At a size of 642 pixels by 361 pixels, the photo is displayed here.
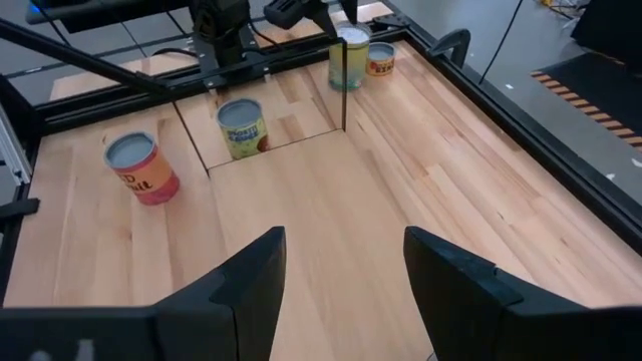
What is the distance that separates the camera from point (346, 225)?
0.387 meters

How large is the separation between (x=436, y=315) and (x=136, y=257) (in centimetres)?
42.7

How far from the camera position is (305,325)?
0.316 meters

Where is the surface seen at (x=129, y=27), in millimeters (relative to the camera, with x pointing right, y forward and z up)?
(-499, 847, 409)

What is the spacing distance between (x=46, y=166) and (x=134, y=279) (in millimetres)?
290

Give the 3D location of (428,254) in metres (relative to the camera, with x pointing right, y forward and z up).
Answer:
(0.029, 0.087, -0.019)

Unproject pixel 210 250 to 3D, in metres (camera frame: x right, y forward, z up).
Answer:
(-0.140, 0.414, -0.086)

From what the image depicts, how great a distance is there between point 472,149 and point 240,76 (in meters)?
0.432

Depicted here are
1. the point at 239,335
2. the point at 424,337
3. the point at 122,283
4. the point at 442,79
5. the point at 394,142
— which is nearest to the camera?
the point at 239,335

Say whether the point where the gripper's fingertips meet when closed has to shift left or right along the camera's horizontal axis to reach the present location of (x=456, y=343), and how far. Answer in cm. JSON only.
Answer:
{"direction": "right", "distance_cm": 2.2}

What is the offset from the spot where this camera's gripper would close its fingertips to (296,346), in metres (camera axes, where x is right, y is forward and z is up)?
(-0.032, 0.195, -0.135)

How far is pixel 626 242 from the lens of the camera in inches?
15.55

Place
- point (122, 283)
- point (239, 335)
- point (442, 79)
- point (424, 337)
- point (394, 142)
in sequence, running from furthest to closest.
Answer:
point (442, 79), point (394, 142), point (122, 283), point (424, 337), point (239, 335)

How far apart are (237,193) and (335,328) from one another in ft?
0.672

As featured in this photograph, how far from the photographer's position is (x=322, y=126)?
0.544 m

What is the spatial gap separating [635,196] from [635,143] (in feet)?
1.171

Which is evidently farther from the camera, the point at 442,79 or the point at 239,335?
the point at 442,79

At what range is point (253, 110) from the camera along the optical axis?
45.6 cm

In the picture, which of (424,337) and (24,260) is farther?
(24,260)

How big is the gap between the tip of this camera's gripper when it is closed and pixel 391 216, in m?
0.300

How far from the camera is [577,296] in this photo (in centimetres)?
36.2

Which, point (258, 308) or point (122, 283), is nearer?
point (258, 308)

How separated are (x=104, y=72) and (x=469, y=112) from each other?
0.612 metres

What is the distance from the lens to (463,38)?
0.627m

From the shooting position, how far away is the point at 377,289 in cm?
34.4

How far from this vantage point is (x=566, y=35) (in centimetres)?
227.1

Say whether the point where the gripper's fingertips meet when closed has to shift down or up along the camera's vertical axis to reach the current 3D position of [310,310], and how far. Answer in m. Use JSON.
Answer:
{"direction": "down", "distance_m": 0.109}
